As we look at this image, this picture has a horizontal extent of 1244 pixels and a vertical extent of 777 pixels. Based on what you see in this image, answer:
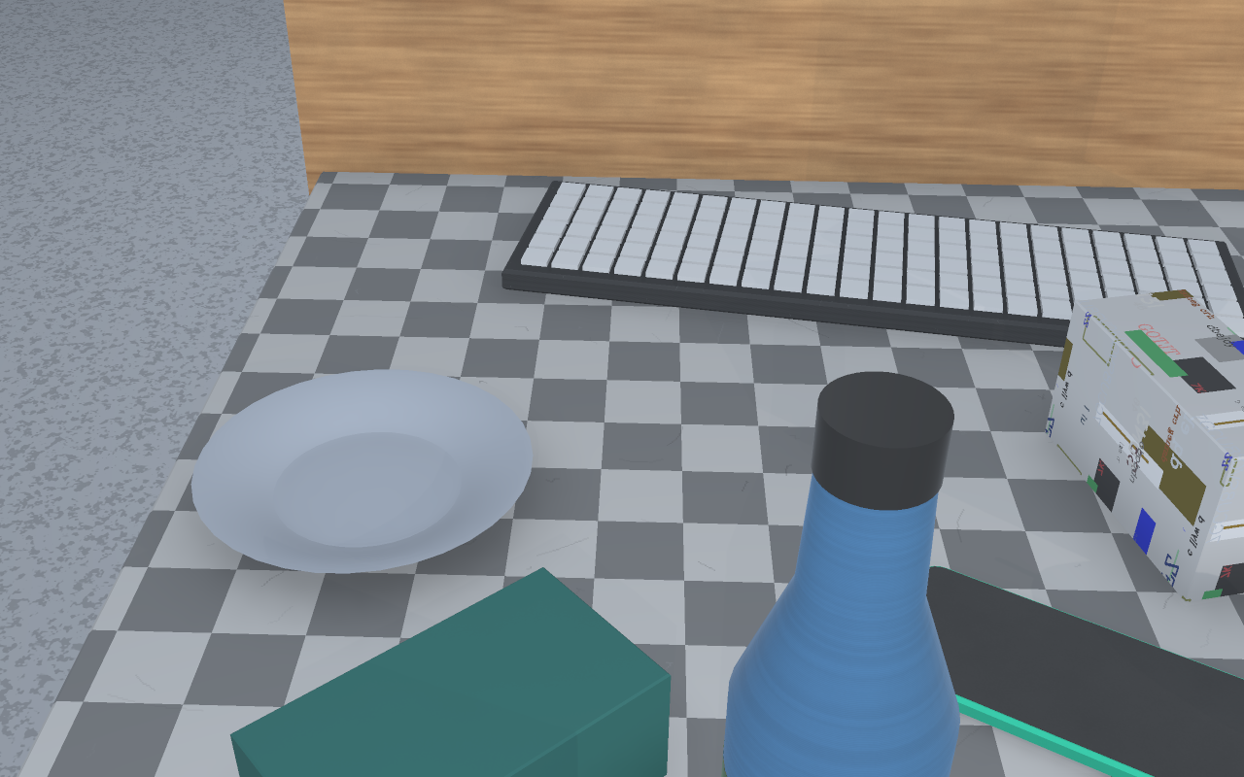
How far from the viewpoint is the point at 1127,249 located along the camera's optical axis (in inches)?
32.25

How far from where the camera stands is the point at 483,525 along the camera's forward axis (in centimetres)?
58.9

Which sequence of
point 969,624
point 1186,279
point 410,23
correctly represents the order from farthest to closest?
point 410,23 > point 1186,279 > point 969,624

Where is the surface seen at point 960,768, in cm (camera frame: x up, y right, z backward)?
(-14.4, 12.8, -50.3)

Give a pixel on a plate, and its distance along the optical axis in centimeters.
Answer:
(362,471), 64.6 centimeters

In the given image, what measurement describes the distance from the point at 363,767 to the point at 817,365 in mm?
383

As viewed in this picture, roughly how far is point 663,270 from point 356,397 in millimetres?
207

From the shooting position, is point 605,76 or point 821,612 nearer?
point 821,612

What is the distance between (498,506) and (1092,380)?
287 mm

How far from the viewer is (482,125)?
91.7 centimetres

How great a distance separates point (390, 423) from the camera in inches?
26.59

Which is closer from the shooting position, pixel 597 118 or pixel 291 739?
pixel 291 739

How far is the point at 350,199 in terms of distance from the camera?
2.961 ft

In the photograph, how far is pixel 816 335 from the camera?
762mm

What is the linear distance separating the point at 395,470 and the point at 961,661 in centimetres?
27.9

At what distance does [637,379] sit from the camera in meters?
0.723

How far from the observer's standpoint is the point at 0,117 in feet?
9.240

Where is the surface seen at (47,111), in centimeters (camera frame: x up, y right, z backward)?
(59.3, -122.8, -284.5)
